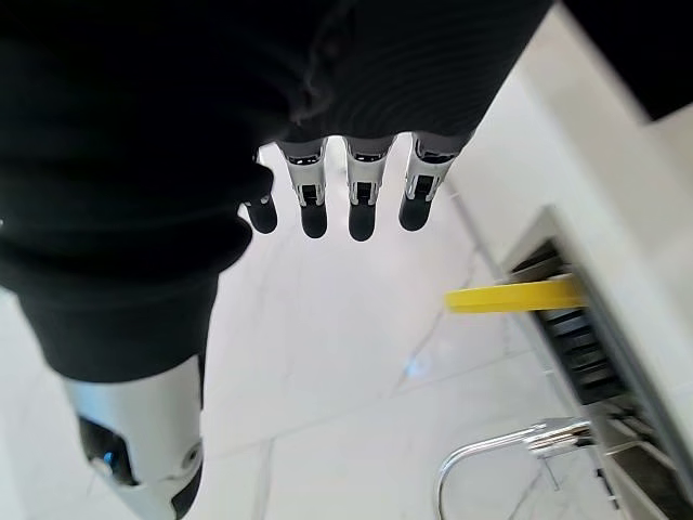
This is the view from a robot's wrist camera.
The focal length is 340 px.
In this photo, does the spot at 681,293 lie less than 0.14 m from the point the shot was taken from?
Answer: No.
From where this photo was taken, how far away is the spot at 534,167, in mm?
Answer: 327 mm.
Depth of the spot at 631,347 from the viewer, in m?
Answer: 0.265 m.
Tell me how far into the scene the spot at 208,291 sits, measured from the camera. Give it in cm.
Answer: 6.4 cm.
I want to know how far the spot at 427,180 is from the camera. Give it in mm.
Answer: 156 mm.
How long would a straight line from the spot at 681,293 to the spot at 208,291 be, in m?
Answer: 0.297 m.
